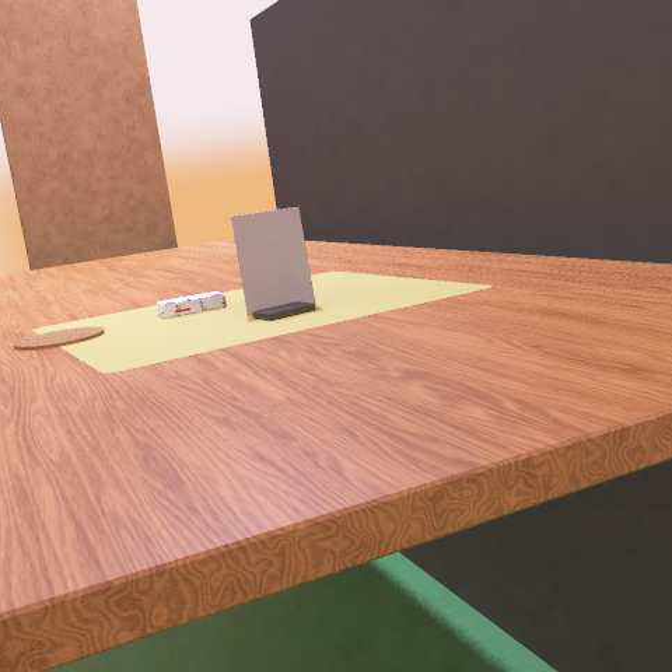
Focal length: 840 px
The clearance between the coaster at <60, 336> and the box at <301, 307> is 17.9 cm.
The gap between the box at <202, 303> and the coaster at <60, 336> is 7.6 cm.
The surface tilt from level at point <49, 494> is 0°.
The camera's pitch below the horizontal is 11°.
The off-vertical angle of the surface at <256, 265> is 17°.
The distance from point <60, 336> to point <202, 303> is 17.4 cm.
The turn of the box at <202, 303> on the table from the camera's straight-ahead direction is 69°.
